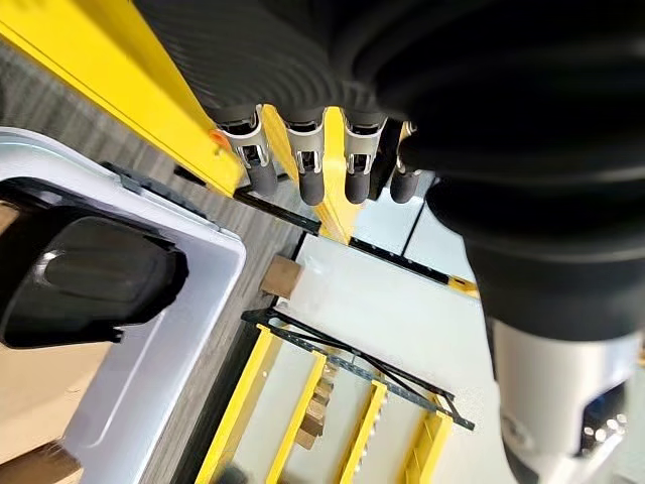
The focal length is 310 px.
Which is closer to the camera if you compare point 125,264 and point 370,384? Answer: Point 125,264
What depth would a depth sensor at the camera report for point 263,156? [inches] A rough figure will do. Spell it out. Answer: Six inches
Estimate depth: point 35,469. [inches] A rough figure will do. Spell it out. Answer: Fifteen inches
